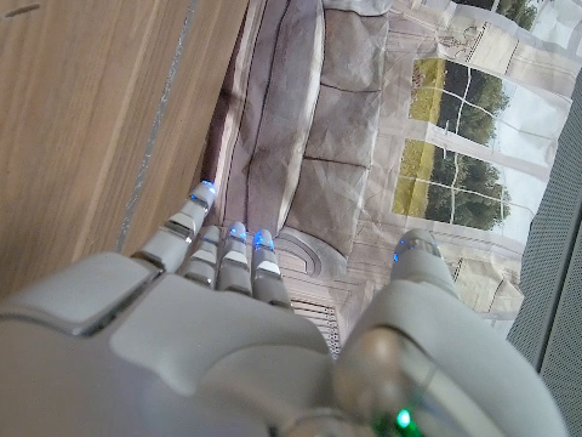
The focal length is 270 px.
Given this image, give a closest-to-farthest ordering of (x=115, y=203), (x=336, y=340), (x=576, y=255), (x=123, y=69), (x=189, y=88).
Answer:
(x=123, y=69)
(x=115, y=203)
(x=189, y=88)
(x=336, y=340)
(x=576, y=255)

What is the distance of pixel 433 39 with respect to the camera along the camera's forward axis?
69.2 cm

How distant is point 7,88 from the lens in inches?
5.17

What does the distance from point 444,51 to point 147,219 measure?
72.9 cm

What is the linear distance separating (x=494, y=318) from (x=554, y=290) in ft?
2.962

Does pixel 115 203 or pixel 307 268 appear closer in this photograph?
pixel 115 203

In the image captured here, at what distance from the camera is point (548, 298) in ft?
4.155

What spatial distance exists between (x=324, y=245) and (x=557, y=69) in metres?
0.711

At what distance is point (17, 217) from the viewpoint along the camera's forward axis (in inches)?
6.20

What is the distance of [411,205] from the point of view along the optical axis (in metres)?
0.611

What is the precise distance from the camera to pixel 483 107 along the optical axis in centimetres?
67.4

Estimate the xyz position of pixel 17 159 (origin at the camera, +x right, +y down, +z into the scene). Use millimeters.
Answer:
(-164, -33, 147)

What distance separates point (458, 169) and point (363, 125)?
226 millimetres

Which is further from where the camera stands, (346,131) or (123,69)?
(346,131)

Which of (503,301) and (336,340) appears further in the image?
(503,301)

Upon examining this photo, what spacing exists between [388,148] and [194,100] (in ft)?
1.345

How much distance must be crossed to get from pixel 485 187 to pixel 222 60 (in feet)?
2.032

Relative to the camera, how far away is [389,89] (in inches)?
25.65

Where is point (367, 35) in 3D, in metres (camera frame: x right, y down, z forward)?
(0.181, -0.406, 0.687)

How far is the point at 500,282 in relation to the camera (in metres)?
0.640

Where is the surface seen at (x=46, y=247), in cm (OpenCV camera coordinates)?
(-19.1, 2.0, 19.1)

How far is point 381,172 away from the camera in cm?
61.3

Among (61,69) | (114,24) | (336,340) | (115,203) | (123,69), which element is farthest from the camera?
(336,340)
